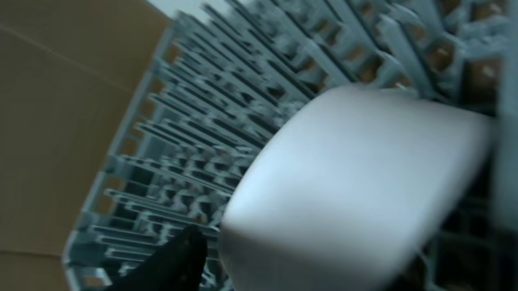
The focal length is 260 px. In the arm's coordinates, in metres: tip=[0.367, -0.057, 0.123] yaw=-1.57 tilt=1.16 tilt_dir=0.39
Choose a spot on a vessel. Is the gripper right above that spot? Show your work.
Vessel: at (355, 186)
Spot straight below the gripper: (257, 239)
Gap right in the image ~ 0.041 m
Gap up in the image ~ 0.007 m
Image right, in the arm's axes = (cos(yaw), sin(yaw)) = (cos(-1.57), sin(-1.57)) = (0.001, -1.000)
Image up, in the arm's axes = (-sin(yaw), cos(yaw)) = (1.000, 0.001)
Move = gap right * image right + gap up * image up = 0.041 * (0.001, -1.000) + 0.007 * (1.000, 0.001) = (0.007, -0.041) m
New position = tip + move = (0.367, -0.057) + (0.007, -0.041) = (0.374, -0.098) m
Distance to move = sqrt(0.007**2 + (-0.041)**2) = 0.042 m
Lined up (within 0.02 m)? 0.042 >= 0.02, so no
